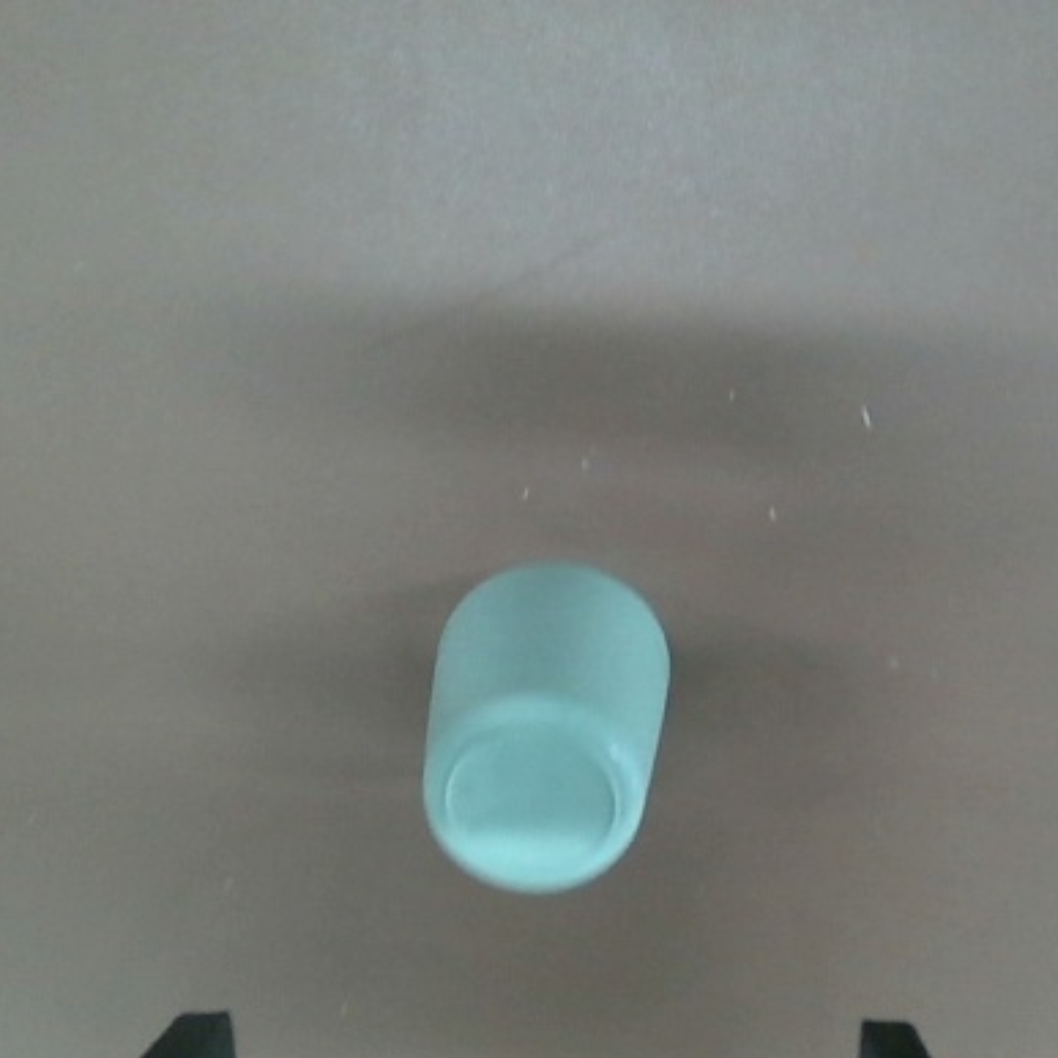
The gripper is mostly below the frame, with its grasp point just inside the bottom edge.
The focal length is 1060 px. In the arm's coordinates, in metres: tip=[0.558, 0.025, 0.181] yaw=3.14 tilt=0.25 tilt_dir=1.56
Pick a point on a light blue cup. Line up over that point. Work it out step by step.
Light blue cup: pixel (550, 682)
Spot straight below the gripper: (578, 753)
Offset right in the image ~ -0.008 m
Offset up in the image ~ 0.011 m
Image right, in the arm's axes = (cos(yaw), sin(yaw)) = (cos(3.14), sin(3.14)) = (-1.000, 0.002)
Image up, in the arm's axes = (-sin(yaw), cos(yaw)) = (-0.002, -1.000)
Move = offset right * image right + offset up * image up = -0.008 * (-1.000, 0.002) + 0.011 * (-0.002, -1.000) = (0.008, -0.011) m
Target = tip + move = (0.558, 0.025) + (0.008, -0.011) = (0.566, 0.014) m
Distance to move = sqrt(0.008**2 + (-0.011)**2) = 0.014 m
Lined up to begin with (within 0.02 m)? 0.014 < 0.02, so yes
